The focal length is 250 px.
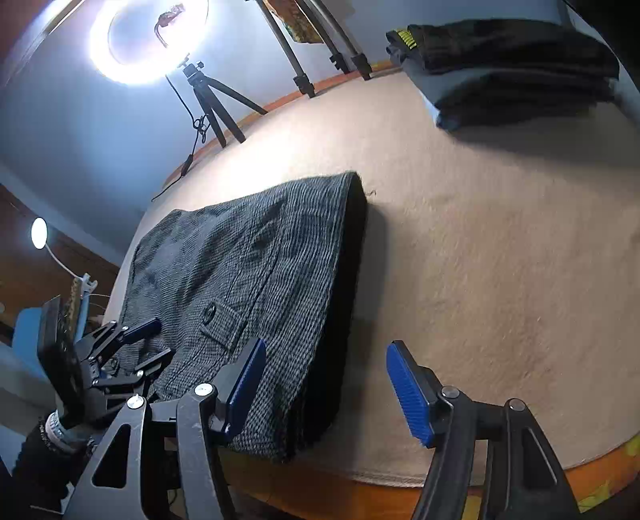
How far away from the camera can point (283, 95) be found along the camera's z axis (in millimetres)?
452

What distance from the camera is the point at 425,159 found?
184 millimetres

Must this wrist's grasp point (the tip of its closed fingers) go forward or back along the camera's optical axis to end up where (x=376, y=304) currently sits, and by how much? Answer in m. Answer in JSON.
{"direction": "forward", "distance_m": 0.023}

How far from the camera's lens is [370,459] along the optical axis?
0.364 ft

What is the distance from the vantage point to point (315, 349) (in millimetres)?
125

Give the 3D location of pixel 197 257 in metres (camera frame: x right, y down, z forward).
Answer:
(-0.135, -0.021, 0.239)

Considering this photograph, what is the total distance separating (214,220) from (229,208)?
2.3cm

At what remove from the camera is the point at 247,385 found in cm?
8.6

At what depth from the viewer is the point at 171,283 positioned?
261mm

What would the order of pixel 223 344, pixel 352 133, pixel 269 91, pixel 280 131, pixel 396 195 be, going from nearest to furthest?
pixel 223 344 → pixel 396 195 → pixel 352 133 → pixel 280 131 → pixel 269 91

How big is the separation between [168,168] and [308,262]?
2.719 ft

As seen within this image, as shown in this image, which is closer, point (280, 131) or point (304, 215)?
point (304, 215)

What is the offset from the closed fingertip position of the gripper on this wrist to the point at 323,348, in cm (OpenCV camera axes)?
(-0.1, 0.6, 1.4)

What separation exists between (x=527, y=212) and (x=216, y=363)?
24.3 centimetres

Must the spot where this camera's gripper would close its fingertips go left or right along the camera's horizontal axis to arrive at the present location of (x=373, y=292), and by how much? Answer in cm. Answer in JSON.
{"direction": "right", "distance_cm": 3.1}

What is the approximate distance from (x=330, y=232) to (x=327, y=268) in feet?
0.080

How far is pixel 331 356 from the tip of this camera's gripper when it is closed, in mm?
19

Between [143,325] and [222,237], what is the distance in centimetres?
15.0

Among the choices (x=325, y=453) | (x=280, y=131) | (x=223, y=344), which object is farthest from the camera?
(x=280, y=131)

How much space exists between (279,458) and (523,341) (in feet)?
0.477

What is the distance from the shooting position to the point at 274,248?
17.3 cm

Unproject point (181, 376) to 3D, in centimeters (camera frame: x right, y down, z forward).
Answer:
(-11.0, 7.6, 15.6)

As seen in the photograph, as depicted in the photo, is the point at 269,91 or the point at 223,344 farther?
the point at 269,91

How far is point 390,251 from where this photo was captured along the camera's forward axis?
164 millimetres

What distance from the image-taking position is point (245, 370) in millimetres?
88

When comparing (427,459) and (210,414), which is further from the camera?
(427,459)

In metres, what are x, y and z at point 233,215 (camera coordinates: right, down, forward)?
(-0.088, -0.060, 0.223)
